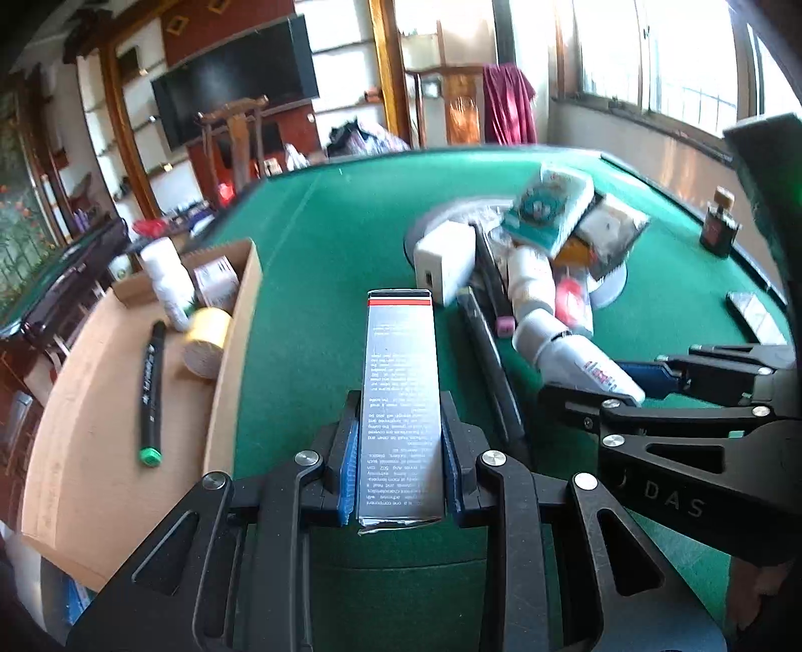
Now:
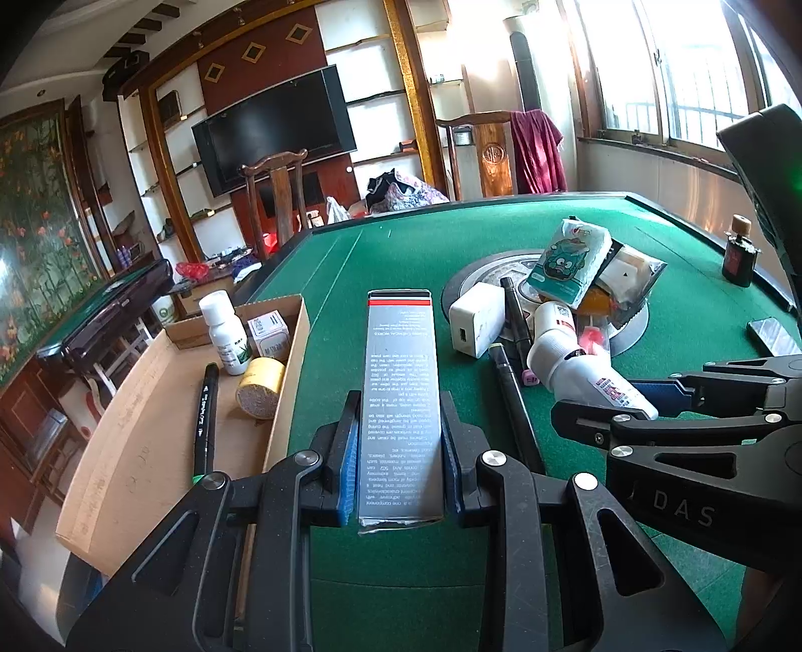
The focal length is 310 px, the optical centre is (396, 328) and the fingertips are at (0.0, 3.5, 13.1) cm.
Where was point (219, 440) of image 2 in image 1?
[166, 406]
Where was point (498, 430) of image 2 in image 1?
[472, 388]
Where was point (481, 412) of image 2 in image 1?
[453, 367]
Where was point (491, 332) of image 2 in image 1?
[460, 278]
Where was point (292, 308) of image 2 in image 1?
[241, 254]
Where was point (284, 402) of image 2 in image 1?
[232, 359]
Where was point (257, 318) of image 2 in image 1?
[204, 266]
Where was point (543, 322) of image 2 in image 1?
[517, 270]
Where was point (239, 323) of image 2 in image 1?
[186, 274]
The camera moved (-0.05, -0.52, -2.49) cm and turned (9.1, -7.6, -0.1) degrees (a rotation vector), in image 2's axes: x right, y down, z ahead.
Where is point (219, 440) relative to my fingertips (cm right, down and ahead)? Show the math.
Match in image 1: (166, 406)
Lens distortion: too large to triangulate
Estimated depth ~ 20.6 cm
Right of the camera ~ -14.2 cm
Down from the camera ~ 9.0 cm
From the fingertips = (right, down, depth) - fingertips = (-14.2, 9.0, 20.6) - (0.0, 3.5, 13.1) = (-14.2, 5.5, 7.5) cm
Between the fingers? no
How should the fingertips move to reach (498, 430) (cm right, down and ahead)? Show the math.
Match in image 1: (472, 388)
Lens distortion: too large to triangulate
Estimated depth ~ 18.4 cm
Right of the camera ~ 6.6 cm
Down from the camera ~ 6.6 cm
From the fingertips = (right, down, depth) - fingertips = (6.6, 6.6, 18.4) - (0.0, 3.5, 13.1) = (6.6, 3.1, 5.3) cm
Between the fingers? no
